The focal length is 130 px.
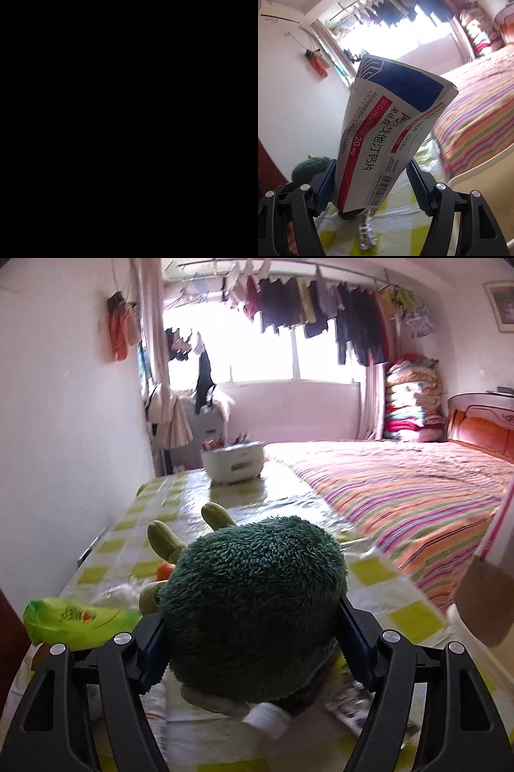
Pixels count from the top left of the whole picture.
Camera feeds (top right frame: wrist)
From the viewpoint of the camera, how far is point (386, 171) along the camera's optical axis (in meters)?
0.10

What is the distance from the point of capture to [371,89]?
0.236 ft

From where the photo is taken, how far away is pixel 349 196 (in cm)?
9.4

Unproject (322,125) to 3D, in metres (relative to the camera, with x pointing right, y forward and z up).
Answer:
(-0.542, 1.015, 0.024)

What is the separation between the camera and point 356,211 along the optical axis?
0.776 feet

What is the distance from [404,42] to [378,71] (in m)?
2.94

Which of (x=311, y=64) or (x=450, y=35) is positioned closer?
(x=311, y=64)

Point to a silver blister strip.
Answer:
[366,233]

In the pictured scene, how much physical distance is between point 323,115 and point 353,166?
1.14 meters

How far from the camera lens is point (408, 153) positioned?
0.10 m

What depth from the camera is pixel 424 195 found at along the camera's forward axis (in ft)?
0.24

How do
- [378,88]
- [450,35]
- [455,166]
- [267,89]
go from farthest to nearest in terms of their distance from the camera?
1. [450,35]
2. [267,89]
3. [455,166]
4. [378,88]

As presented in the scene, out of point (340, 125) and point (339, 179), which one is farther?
point (340, 125)

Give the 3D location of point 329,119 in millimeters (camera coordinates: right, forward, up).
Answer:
(-529, 1136, 82)

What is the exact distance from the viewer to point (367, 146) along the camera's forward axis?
8.4 centimetres

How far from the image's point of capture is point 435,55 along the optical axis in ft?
7.68

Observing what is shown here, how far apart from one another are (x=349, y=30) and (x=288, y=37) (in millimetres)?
1152

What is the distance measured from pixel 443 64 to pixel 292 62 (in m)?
2.71
